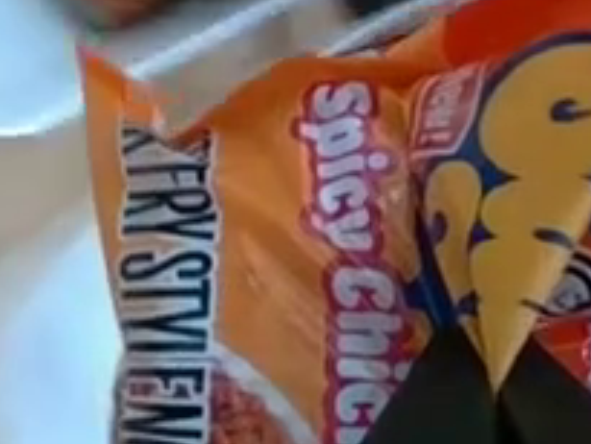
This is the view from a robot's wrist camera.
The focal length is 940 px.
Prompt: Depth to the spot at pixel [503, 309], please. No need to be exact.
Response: Roughly 9 cm

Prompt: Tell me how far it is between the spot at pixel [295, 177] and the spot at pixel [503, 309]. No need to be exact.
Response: Roughly 3 cm

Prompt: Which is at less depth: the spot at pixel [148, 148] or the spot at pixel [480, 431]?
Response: The spot at pixel [480, 431]

